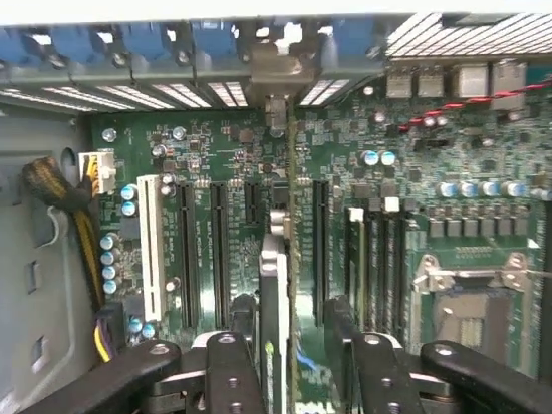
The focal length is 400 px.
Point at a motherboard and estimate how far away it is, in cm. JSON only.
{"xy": [410, 202], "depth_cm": 22.4}
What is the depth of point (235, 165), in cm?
23.8
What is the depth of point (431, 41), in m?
0.172
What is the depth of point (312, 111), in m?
0.236
